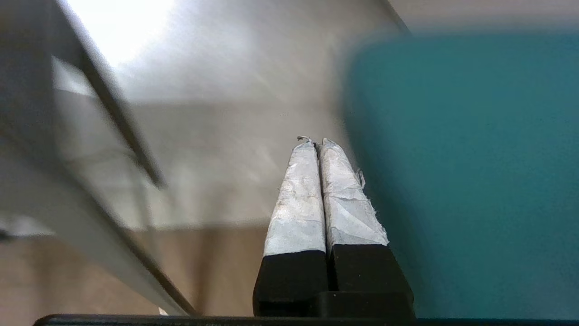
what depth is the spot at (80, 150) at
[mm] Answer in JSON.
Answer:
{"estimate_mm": 929}
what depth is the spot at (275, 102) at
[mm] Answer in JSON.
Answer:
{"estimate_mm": 1144}
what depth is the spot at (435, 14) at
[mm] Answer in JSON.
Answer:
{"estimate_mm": 1075}
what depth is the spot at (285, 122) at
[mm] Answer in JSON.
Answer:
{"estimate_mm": 1076}
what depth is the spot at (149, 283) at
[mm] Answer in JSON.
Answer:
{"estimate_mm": 445}
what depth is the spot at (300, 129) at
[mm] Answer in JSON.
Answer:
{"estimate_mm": 1061}
